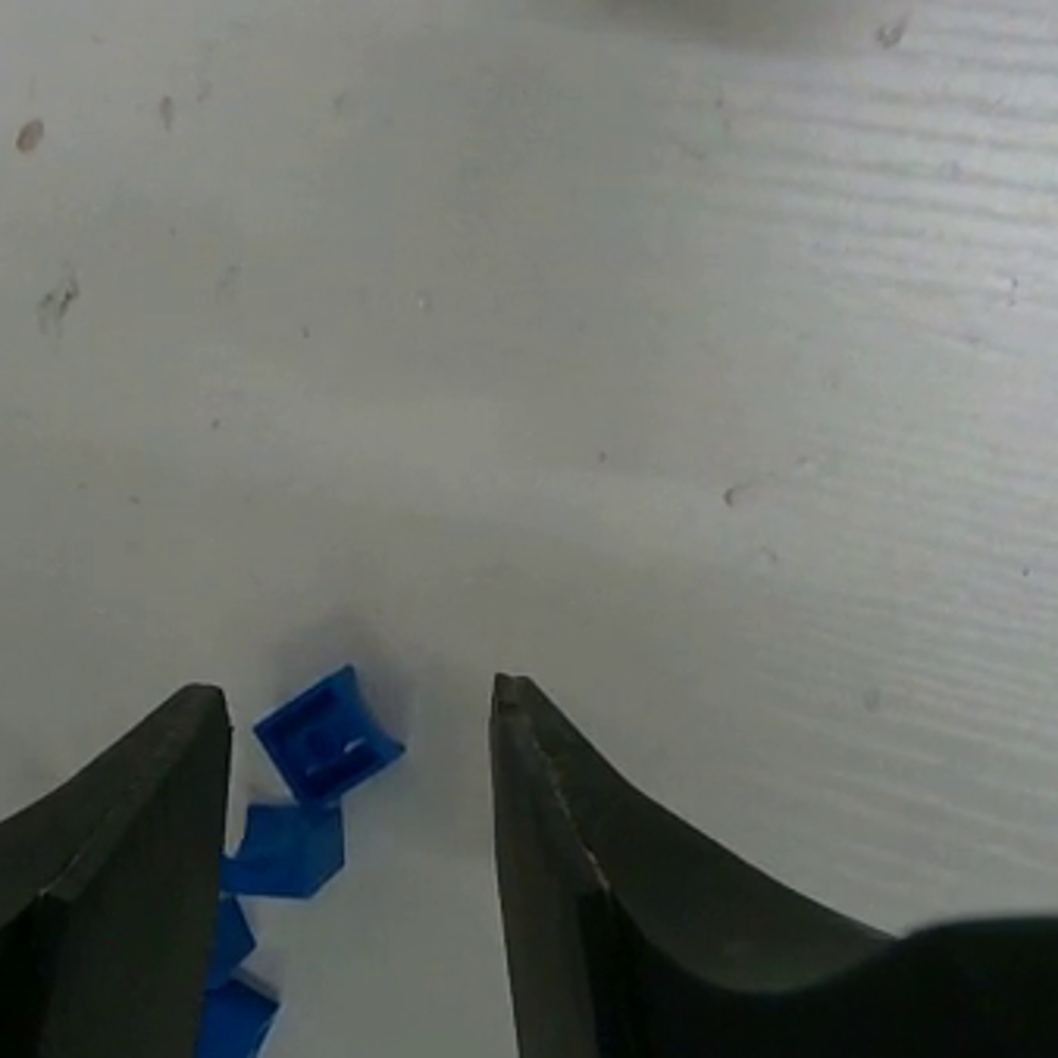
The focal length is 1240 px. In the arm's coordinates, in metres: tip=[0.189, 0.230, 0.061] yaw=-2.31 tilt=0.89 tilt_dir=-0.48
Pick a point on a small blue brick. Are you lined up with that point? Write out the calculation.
Small blue brick: at (320, 740)
Where the gripper would land, going straight down: (445, 669)
Gap right in the picture ~ -0.017 m
Gap up in the picture ~ -0.011 m
Picture right, in the arm's axes = (cos(yaw), sin(yaw)) = (cos(-2.31), sin(-2.31)) = (-0.674, -0.739)
Picture up, in the arm's axes = (-sin(yaw), cos(yaw)) = (0.739, -0.674)
Move = gap right * picture right + gap up * picture up = -0.017 * (-0.674, -0.739) + (-0.011) * (0.739, -0.674) = (0.003, 0.020) m
Goal = tip + move = (0.189, 0.230) + (0.003, 0.020) = (0.192, 0.250) m
Length of the move = sqrt(0.003**2 + 0.020**2) = 0.02022 m
Lined up (within 0.02 m)? 0.02022 >= 0.02, so no
